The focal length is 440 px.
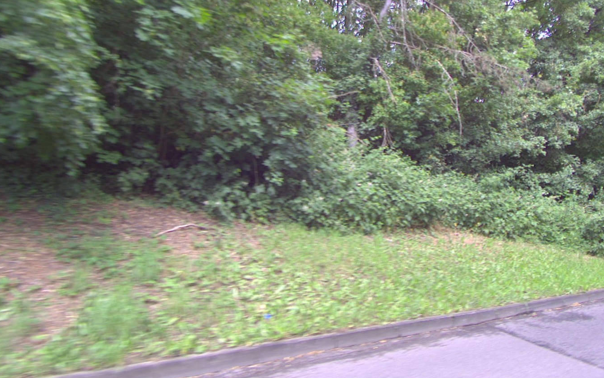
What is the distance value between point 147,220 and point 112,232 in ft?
2.20

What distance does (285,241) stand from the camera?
7201 mm

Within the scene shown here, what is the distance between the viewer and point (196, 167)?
27.0 feet

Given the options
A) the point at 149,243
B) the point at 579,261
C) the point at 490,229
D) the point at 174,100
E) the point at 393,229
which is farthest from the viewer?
the point at 490,229

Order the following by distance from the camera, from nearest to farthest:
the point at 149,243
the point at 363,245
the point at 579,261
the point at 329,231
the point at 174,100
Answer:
the point at 149,243 → the point at 363,245 → the point at 329,231 → the point at 174,100 → the point at 579,261

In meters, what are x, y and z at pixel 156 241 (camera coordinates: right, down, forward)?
(-2.05, 0.71, 6.19)

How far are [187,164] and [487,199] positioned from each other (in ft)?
26.5

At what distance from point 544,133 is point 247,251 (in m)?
13.0

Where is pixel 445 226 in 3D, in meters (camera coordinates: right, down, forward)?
(3.51, 0.88, 10.83)

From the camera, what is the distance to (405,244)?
862 centimetres

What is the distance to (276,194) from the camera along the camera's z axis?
8355 millimetres

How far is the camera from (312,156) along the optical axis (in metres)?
9.41

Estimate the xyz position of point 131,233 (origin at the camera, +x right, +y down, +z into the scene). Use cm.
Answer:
(-246, 63, 634)

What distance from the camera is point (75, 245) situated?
557 centimetres

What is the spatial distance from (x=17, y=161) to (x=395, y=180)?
7.33 metres

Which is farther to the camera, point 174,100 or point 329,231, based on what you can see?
point 174,100

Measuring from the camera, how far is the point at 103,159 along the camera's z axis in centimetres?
823

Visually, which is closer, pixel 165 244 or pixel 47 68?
pixel 47 68

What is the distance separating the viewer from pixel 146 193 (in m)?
7.91

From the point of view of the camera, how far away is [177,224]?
6.99 meters

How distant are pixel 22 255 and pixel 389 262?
532 centimetres

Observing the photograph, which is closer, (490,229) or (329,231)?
(329,231)

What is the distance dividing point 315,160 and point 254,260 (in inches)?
142
